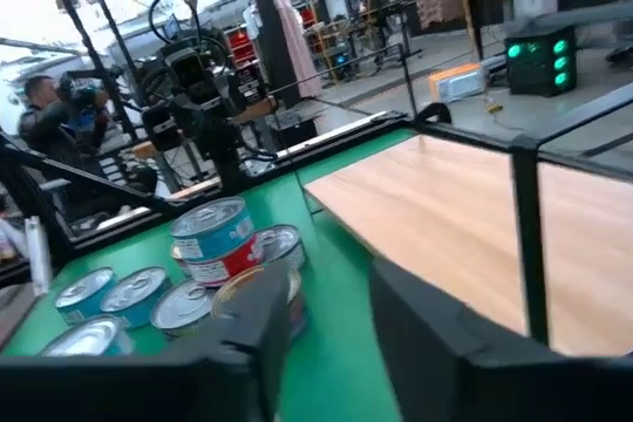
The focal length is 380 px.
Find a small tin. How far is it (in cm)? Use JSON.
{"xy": [79, 298], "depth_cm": 49.1}
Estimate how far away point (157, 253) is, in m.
0.64
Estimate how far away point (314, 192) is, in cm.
51.0
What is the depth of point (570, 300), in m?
0.23
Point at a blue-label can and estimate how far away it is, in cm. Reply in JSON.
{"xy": [212, 229], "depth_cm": 37.1}
